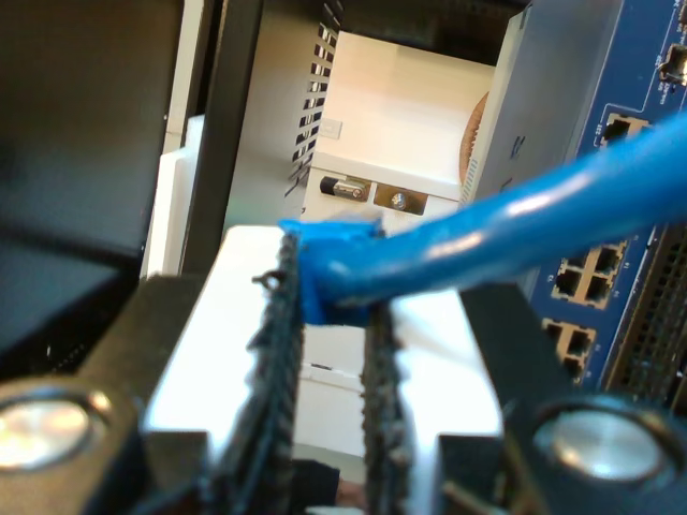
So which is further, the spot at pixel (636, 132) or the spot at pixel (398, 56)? spot at pixel (398, 56)
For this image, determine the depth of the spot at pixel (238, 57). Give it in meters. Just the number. 0.29
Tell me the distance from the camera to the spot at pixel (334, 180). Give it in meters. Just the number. 3.60
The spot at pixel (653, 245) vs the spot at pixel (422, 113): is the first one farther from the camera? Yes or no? No.
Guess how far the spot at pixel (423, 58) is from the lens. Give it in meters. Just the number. 3.06
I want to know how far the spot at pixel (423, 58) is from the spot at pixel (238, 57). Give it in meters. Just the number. 2.92
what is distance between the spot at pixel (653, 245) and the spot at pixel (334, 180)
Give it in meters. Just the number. 3.32
